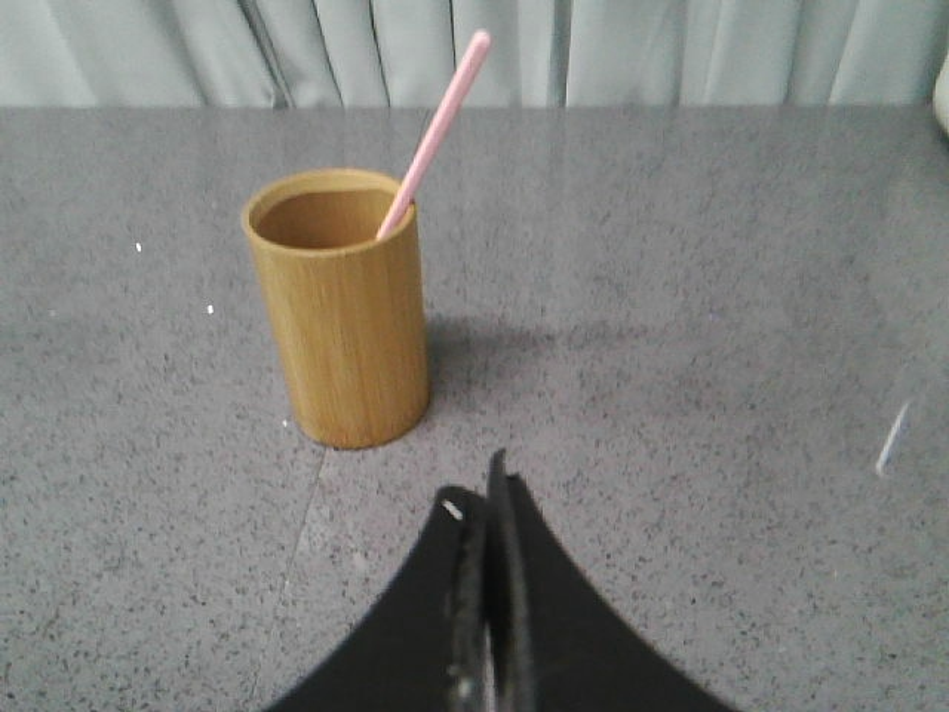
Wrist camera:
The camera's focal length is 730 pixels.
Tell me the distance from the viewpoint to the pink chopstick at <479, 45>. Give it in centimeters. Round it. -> 30cm
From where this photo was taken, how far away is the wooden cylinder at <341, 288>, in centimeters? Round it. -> 33cm
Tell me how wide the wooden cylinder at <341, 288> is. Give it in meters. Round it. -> 0.08m
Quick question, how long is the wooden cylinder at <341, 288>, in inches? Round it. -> 6in
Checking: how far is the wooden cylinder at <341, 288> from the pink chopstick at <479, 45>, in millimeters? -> 119mm
